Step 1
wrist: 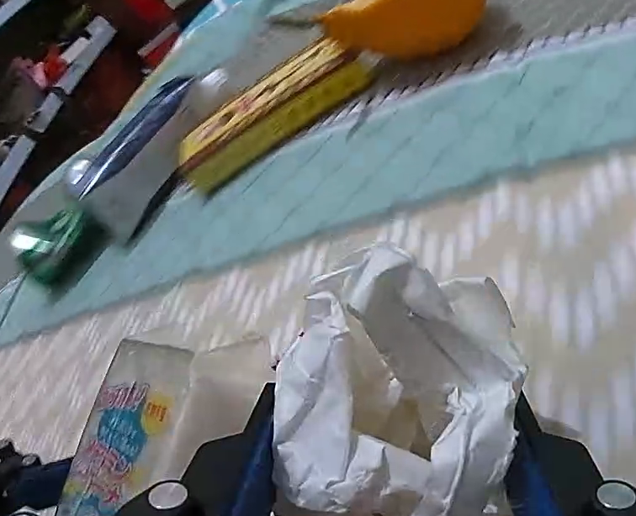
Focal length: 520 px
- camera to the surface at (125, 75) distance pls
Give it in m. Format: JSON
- {"result_m": 2.004}
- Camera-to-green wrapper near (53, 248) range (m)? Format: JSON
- {"result_m": 0.345}
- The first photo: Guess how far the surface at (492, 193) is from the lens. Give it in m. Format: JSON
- {"result_m": 0.178}
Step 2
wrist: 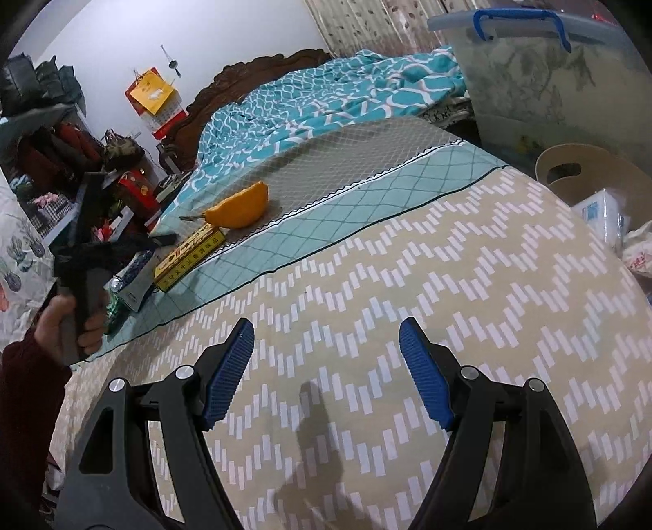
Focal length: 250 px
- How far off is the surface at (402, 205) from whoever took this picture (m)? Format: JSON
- {"result_m": 0.214}
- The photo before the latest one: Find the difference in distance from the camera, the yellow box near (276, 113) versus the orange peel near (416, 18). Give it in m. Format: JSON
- {"result_m": 0.047}
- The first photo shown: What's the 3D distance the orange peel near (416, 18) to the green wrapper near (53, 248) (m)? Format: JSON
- {"result_m": 0.287}
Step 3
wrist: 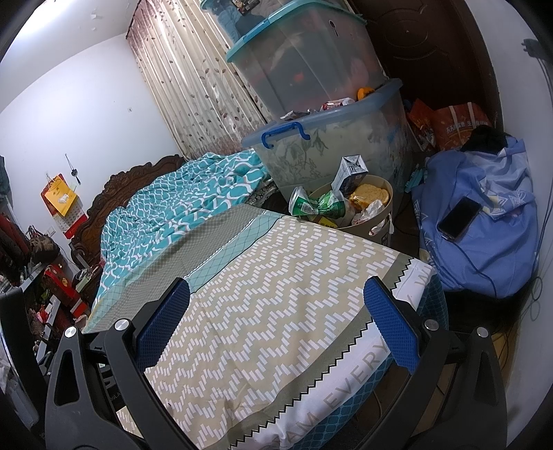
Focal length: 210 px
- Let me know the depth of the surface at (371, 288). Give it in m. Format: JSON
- {"result_m": 0.100}
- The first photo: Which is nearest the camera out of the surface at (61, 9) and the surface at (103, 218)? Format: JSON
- {"result": "surface at (103, 218)"}
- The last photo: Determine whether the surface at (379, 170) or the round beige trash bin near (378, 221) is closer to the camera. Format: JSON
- {"result": "round beige trash bin near (378, 221)"}
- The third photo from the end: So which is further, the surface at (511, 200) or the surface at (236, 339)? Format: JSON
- {"result": "surface at (236, 339)"}
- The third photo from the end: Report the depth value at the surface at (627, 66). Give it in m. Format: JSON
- {"result_m": 0.178}
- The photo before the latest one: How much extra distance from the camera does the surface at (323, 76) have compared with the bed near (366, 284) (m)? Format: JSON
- {"result_m": 1.382}
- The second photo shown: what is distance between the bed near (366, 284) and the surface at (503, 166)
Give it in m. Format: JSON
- {"result_m": 0.180}
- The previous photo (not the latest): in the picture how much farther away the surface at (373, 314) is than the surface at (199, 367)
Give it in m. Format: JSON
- {"result_m": 0.080}
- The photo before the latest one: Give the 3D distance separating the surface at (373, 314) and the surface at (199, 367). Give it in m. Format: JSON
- {"result_m": 0.108}
